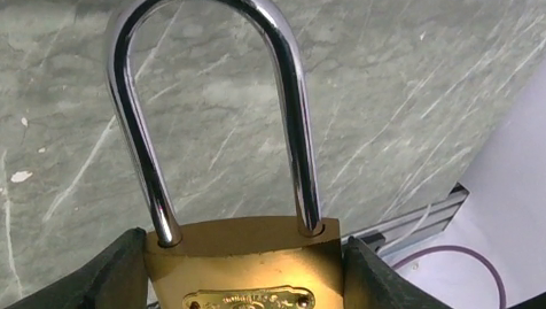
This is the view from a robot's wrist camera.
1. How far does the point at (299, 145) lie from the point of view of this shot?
124 mm.
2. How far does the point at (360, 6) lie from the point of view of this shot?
287 mm.
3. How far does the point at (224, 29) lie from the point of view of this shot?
236 mm.
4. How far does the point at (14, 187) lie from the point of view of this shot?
216 mm.
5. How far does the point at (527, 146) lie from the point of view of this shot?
607 mm.
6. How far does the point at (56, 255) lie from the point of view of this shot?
259 mm.
